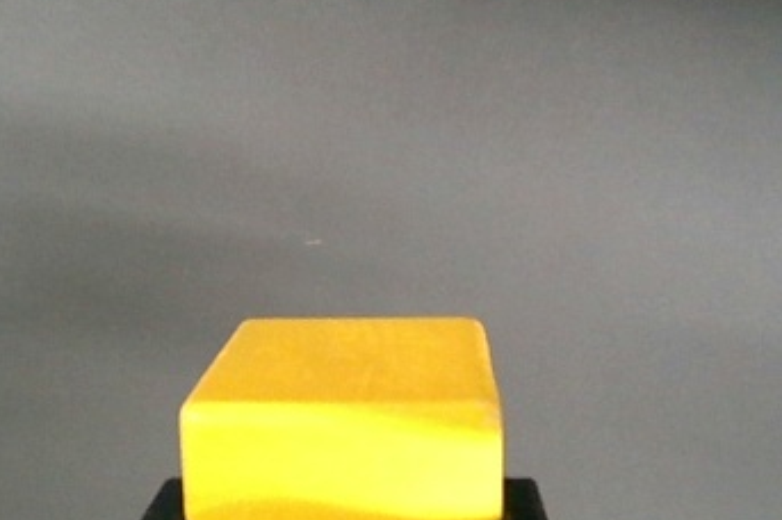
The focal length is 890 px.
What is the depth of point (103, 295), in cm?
40.0
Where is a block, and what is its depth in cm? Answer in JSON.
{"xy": [340, 439], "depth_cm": 13.2}
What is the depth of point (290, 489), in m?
0.134
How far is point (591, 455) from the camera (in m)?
0.418
